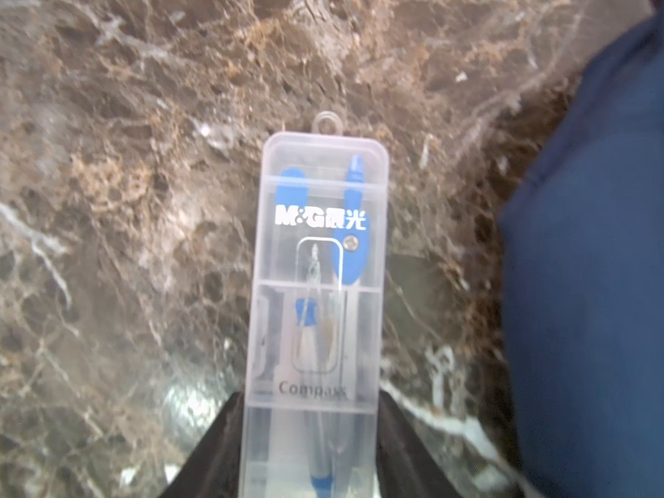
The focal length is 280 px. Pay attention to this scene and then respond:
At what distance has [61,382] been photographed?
93mm

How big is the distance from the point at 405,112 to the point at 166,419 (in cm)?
14.1

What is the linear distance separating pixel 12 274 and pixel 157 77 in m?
0.088

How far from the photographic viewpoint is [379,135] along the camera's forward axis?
4.35 inches

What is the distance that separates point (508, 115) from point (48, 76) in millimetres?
180

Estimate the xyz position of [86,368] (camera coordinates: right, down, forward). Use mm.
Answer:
(-90, 41, 94)

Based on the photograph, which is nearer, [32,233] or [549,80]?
[32,233]

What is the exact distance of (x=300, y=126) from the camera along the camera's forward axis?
10.7 cm

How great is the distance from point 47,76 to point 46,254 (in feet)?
0.212

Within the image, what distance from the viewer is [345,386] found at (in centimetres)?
8.8

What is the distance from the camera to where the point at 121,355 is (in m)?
0.095

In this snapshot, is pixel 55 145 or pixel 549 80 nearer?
pixel 55 145

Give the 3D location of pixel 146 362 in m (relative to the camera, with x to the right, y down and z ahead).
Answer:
(-0.068, 0.039, 0.096)

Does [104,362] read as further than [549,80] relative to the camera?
No

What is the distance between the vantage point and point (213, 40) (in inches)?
4.15

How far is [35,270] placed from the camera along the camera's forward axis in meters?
0.094

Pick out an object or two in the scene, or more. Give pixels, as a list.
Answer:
- clear compass case [320,267]

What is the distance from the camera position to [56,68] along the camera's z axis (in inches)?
3.87
